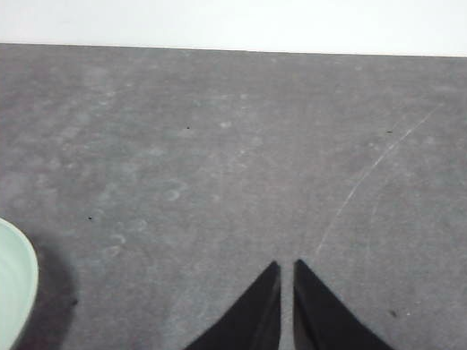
The TCP must translate sideways to align with the green plate at [15, 268], by 17cm left.
The axial distance from the jaws to the green plate at [15, 268] is 11cm.
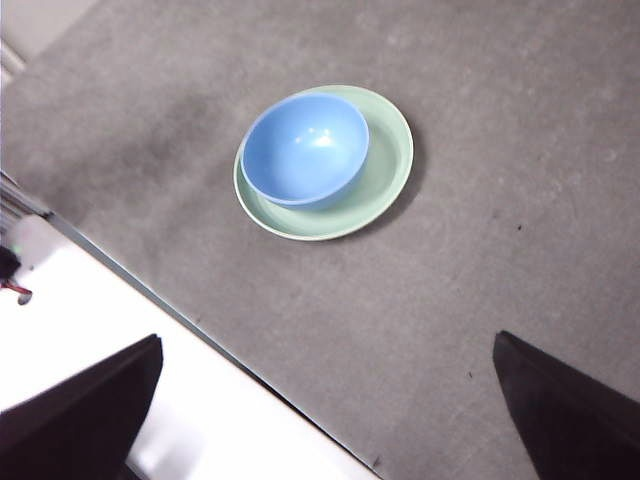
The TCP must translate sideways to align with the green plate at [390, 157], by 7cm right.
The axial distance from the jaws to the blue bowl at [307, 144] is 41cm.
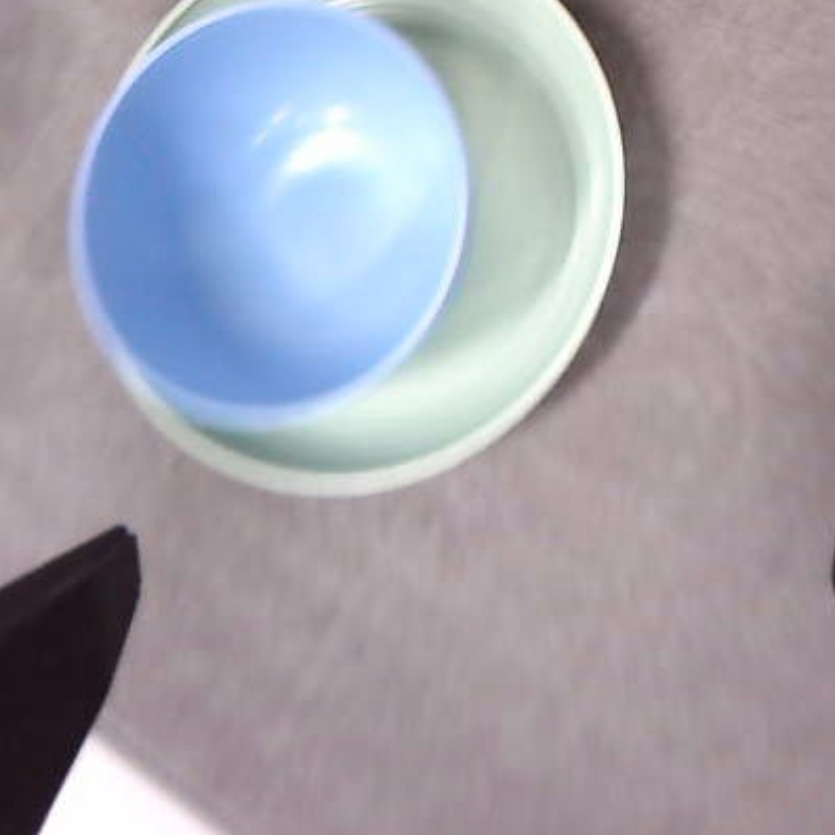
The TCP must translate sideways to align with the blue bowl at [270, 205], by 8cm left.
The axial distance from the jaws to the green plate at [522, 76] is 23cm.
